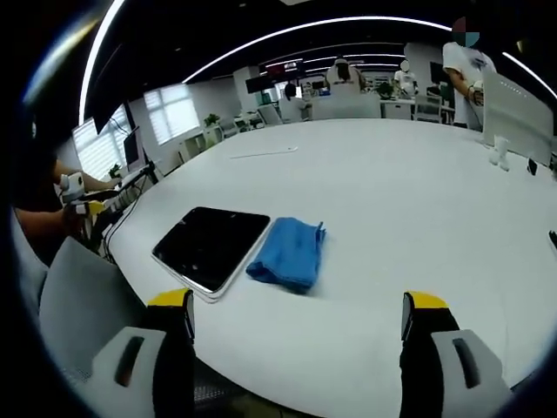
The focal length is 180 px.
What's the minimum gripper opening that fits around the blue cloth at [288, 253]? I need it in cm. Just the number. 7.3
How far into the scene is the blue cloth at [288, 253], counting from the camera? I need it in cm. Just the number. 20.7
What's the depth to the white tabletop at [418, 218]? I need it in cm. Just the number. 22.9
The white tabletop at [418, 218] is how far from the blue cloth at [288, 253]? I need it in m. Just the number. 0.204
